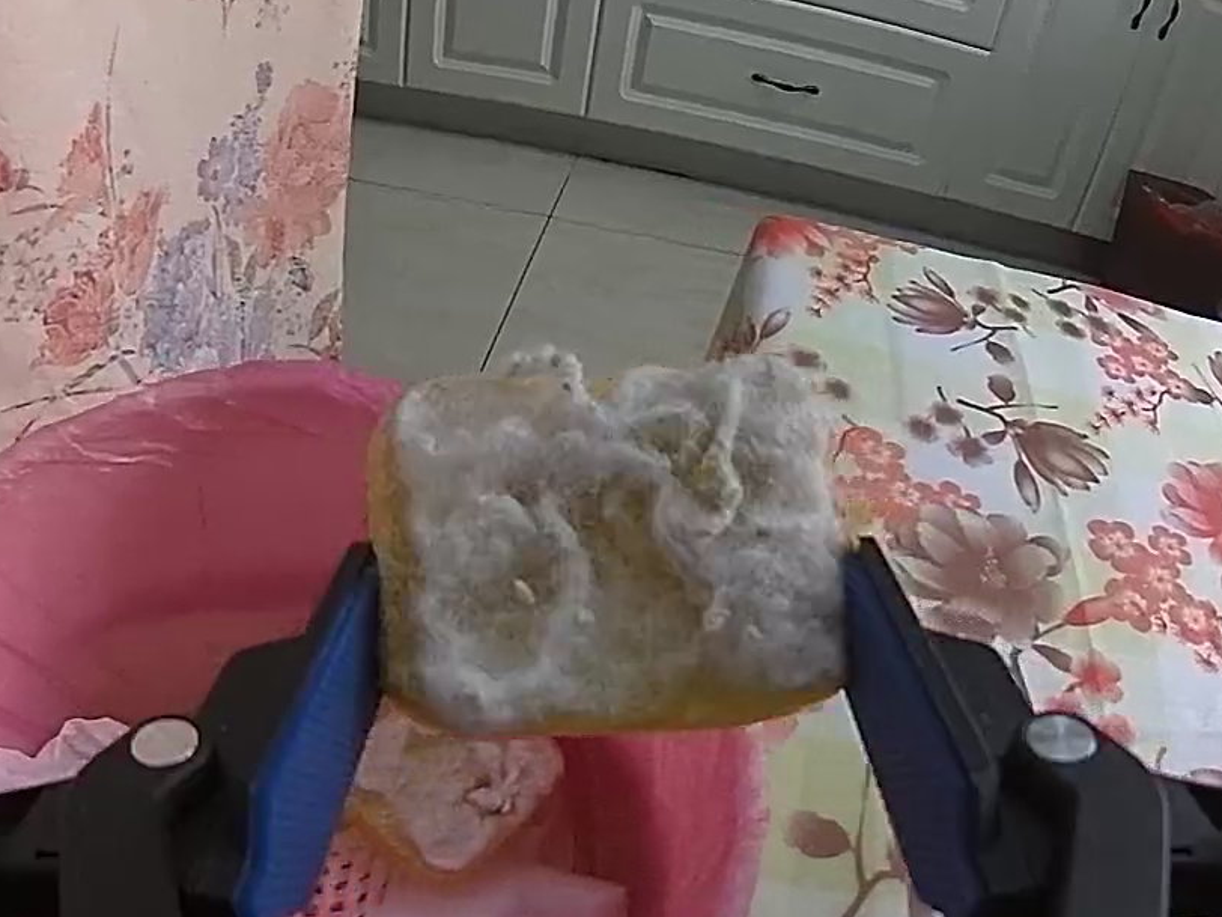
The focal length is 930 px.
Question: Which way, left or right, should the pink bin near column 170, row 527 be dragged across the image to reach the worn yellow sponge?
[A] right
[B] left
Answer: A

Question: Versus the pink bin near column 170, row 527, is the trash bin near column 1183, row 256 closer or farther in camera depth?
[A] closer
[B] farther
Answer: B

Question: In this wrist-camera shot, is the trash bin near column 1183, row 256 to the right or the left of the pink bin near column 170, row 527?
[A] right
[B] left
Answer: A

